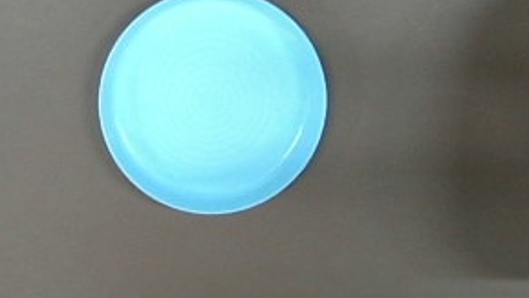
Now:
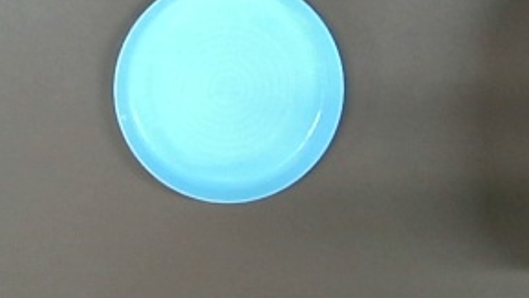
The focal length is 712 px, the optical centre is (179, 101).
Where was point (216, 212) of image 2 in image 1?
[199, 222]
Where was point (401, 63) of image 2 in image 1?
[384, 77]
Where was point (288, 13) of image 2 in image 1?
[273, 27]
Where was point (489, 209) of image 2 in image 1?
[466, 220]
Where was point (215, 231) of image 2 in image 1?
[197, 240]
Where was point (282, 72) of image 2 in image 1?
[266, 85]
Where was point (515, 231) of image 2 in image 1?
[490, 242]
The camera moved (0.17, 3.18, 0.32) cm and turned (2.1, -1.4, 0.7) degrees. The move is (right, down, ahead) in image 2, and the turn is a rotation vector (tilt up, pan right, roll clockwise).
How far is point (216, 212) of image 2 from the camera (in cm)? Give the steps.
In image 1: (199, 222)
Lens distortion: small
Without the rotation = (199, 222) rotated by (-2.1, 1.4, -0.7) degrees = (218, 249)
Shift in y = 249 − 212 = 37 px
Pixels from centre = 249 − 101 = 148 px
Depth = (focal length × move down − pixels from centre × move ahead) / shift = (712 × 3.18 − 148 × 0.32) / 37 = (2264.16 − 47.36) / 37 = 2216.8 / 37 = 59.9 cm
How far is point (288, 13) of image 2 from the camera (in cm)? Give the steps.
In image 1: (273, 27)
Lens distortion: small
Without the rotation = (273, 27) rotated by (-2.1, 1.4, -0.7) degrees = (290, 52)
Shift in y = 52 − 13 = 39 px
Pixels from centre = 52 − 101 = -49 px
Depth = (focal length × move down − pixels from centre × move ahead) / shift = (712 × 3.18 − (-49) × 0.32) / 39 = (2264.16 − (-15.68)) / 39 = 2279.84 / 39 = 58.5 cm
